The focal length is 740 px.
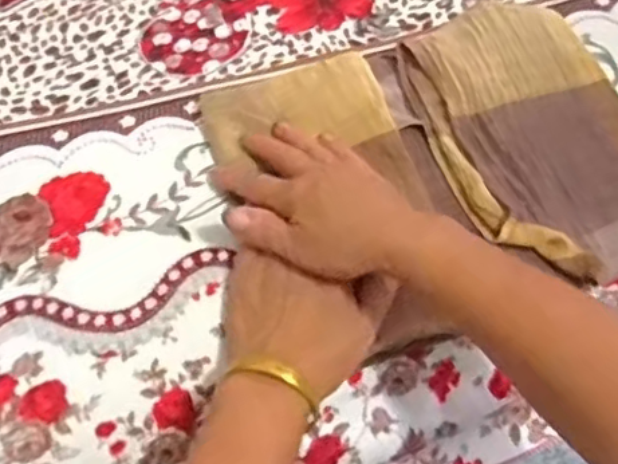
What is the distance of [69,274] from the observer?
0.484m

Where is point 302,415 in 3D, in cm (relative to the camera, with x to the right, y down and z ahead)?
(-0.3, 9.7, 42.1)

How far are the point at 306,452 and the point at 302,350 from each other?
3.18 inches

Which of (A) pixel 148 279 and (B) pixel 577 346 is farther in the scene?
(A) pixel 148 279

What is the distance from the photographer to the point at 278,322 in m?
0.441

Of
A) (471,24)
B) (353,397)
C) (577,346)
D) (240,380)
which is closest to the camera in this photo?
(577,346)

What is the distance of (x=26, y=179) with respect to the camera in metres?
0.519

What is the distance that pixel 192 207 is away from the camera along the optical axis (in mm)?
502

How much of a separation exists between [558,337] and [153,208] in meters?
0.270

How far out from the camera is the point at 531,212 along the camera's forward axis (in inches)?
18.70

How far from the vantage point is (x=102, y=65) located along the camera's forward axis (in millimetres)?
570

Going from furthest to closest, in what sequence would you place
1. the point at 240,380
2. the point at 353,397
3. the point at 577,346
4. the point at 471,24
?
the point at 471,24 → the point at 353,397 → the point at 240,380 → the point at 577,346

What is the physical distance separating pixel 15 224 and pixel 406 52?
0.971ft

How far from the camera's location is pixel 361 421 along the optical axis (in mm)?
479

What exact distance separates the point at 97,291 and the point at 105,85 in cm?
17.2

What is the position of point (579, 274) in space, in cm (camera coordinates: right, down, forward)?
(16.7, 2.5, 46.2)

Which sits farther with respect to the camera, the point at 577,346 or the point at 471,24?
the point at 471,24

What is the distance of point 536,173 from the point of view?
488 millimetres

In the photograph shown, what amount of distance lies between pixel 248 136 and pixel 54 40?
19.4cm

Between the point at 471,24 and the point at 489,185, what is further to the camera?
the point at 471,24

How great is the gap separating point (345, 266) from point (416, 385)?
11.2cm

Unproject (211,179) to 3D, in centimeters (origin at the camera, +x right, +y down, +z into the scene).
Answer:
(-6.7, -3.8, 51.2)

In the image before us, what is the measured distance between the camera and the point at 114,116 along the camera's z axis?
21.47 inches
